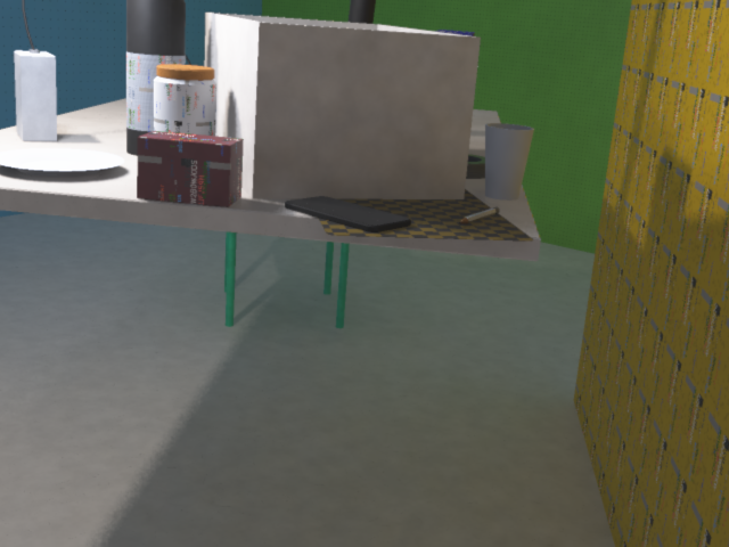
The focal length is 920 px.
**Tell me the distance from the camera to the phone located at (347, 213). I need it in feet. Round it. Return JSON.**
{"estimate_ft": 4}

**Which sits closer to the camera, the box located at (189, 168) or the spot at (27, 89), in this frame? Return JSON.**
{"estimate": "box located at (189, 168)"}

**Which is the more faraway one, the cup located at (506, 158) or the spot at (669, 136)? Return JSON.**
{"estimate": "spot at (669, 136)"}

